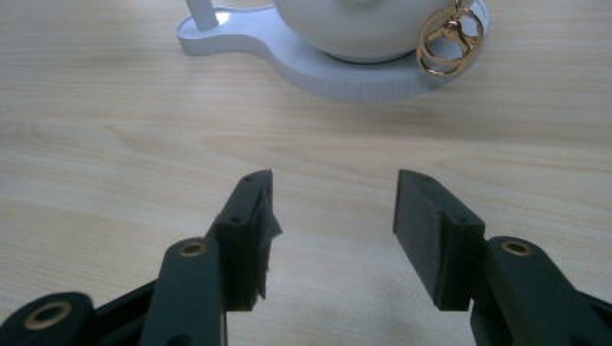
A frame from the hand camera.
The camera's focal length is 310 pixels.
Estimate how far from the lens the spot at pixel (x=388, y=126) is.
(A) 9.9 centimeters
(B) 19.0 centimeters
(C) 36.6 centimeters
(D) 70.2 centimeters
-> (B) 19.0 centimeters
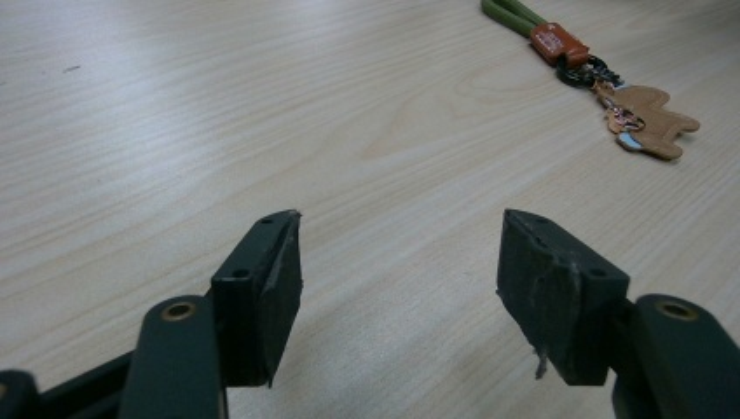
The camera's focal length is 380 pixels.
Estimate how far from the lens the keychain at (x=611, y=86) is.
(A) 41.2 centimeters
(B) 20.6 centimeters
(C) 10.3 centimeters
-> (B) 20.6 centimeters
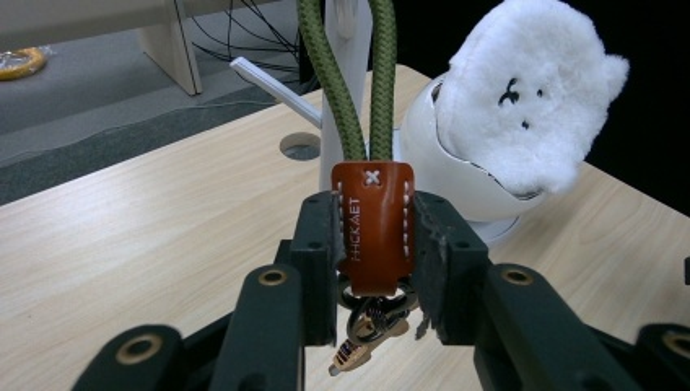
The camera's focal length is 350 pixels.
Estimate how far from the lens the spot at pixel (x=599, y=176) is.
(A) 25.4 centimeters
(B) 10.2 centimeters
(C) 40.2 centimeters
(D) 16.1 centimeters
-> (C) 40.2 centimeters
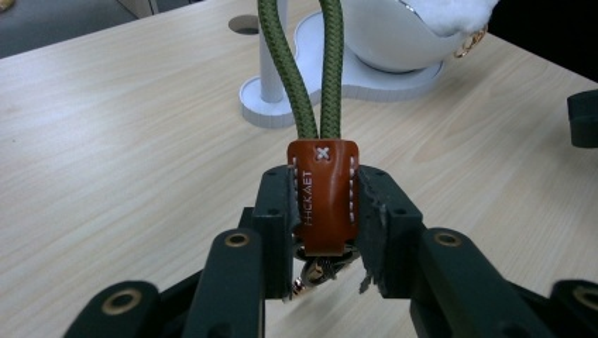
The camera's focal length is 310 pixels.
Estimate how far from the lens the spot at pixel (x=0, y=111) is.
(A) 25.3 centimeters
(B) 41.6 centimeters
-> (A) 25.3 centimeters
